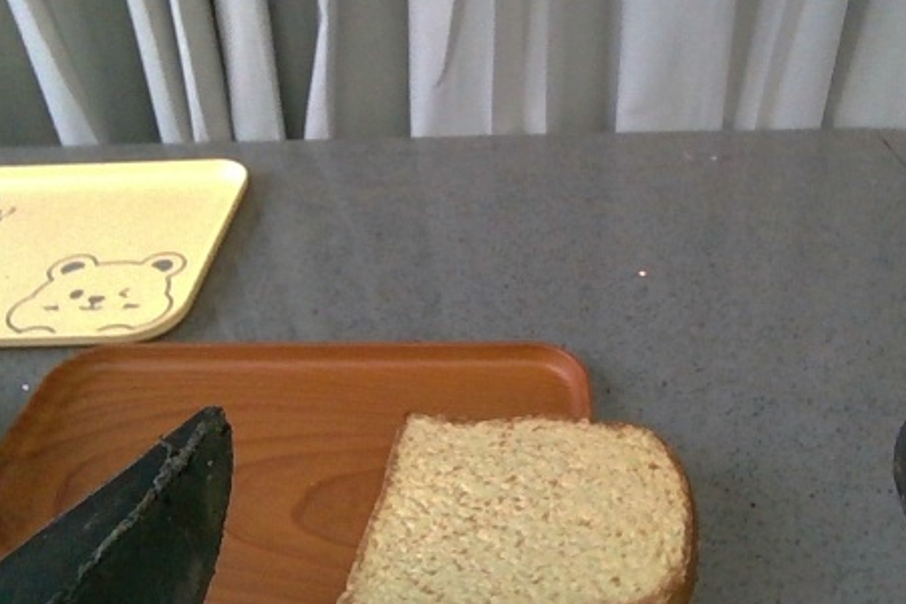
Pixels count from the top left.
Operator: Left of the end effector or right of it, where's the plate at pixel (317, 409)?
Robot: left
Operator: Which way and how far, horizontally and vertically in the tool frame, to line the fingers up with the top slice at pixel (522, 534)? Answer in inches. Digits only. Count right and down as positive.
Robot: 0.1, 8.1
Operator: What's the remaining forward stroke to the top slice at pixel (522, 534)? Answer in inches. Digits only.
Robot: 6.3
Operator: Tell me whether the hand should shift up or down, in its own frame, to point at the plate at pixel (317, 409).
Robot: down
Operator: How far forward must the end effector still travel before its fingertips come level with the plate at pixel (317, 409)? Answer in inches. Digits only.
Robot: 10.2
